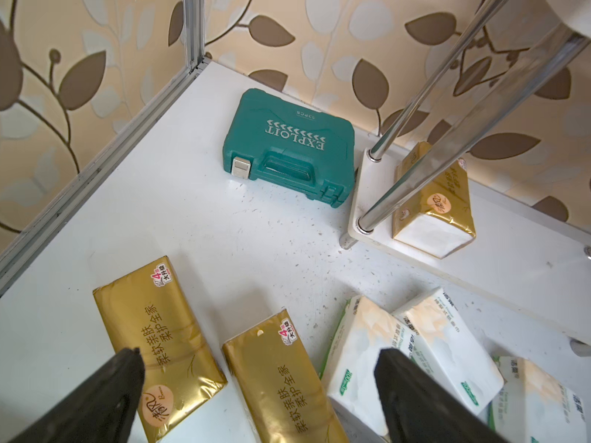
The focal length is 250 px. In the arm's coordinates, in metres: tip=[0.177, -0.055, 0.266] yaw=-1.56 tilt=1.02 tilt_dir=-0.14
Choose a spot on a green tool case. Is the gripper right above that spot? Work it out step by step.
Green tool case: at (289, 145)
Where the gripper would land: (216, 371)
Offset right in the picture ≈ 0.107 m
Offset up in the picture ≈ 0.340 m
Picture right, in the arm's axes = (cos(yaw), sin(yaw)) = (cos(-1.56), sin(-1.56)) = (0.011, -1.000)
Picture up, in the arm's axes = (-sin(yaw), cos(yaw)) = (1.000, 0.011)
Move = offset right × picture right + offset up × picture up = 0.107 × (0.011, -1.000) + 0.340 × (1.000, 0.011) = (0.341, -0.103) m
Goal = tip + move = (0.177, -0.055) + (0.341, -0.103) = (0.518, -0.158) m
Distance to move = √(0.341² + (-0.103)²) = 0.356 m
Lined up (within 0.02 m)? 0.356 ≥ 0.02, so no
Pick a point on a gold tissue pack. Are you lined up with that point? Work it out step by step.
Gold tissue pack: at (147, 314)
Where the gripper would land: (216, 371)
Offset right in the picture ≈ -0.077 m
Offset up in the picture ≈ 0.049 m
Picture right, in the arm's axes = (cos(yaw), sin(yaw)) = (cos(-1.56), sin(-1.56)) = (0.011, -1.000)
Picture up, in the arm's axes = (-sin(yaw), cos(yaw)) = (1.000, 0.011)
Move = offset right × picture right + offset up × picture up = -0.077 × (0.011, -1.000) + 0.049 × (1.000, 0.011) = (0.048, 0.078) m
Goal = tip + move = (0.177, -0.055) + (0.048, 0.078) = (0.225, 0.023) m
Distance to move = √(0.048² + 0.078²) = 0.092 m
Lined up (within 0.02 m)? 0.092 ≥ 0.02, so no
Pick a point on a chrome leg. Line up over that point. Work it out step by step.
Chrome leg: at (540, 62)
Where the gripper would land: (216, 371)
Offset right in the picture ≈ 0.201 m
Offset up in the picture ≈ 0.182 m
Picture right, in the arm's axes = (cos(yaw), sin(yaw)) = (cos(-1.56), sin(-1.56)) = (0.011, -1.000)
Picture up, in the arm's axes = (-sin(yaw), cos(yaw)) = (1.000, 0.011)
Move = offset right × picture right + offset up × picture up = 0.201 × (0.011, -1.000) + 0.182 × (1.000, 0.011) = (0.184, -0.199) m
Goal = tip + move = (0.177, -0.055) + (0.184, -0.199) = (0.361, -0.254) m
Distance to move = √(0.184² + (-0.199)²) = 0.271 m
Lined up already (within 0.02 m)? 0.271 ≥ 0.02, so no
